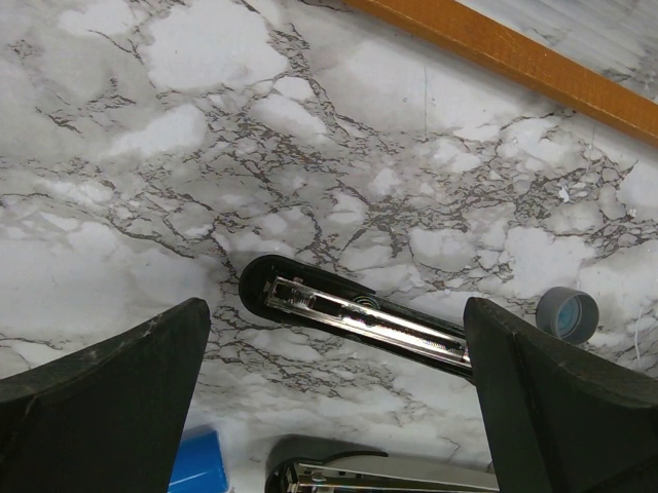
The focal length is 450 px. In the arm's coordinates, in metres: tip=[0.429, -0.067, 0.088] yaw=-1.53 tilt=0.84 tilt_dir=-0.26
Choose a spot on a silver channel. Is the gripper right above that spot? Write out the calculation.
Silver channel: pixel (387, 334)
Going straight down, the gripper lands at: (308, 287)
Error right in the image ≈ 0.037 m
Error up in the image ≈ -0.024 m
Image right, in the arm's axes = (cos(yaw), sin(yaw)) = (cos(-1.53), sin(-1.53)) = (0.041, -0.999)
Image up, in the arm's axes = (-sin(yaw), cos(yaw)) = (0.999, 0.041)
Move = error right × image right + error up × image up = 0.037 × (0.041, -0.999) + (-0.024) × (0.999, 0.041) = (-0.022, -0.038) m
Target = tip + move = (0.429, -0.067) + (-0.022, -0.038) = (0.407, -0.105) m
Distance to move = √((-0.022)² + (-0.038)²) = 0.044 m
Lined up (within 0.02 m)? 0.044 ≥ 0.02, so no
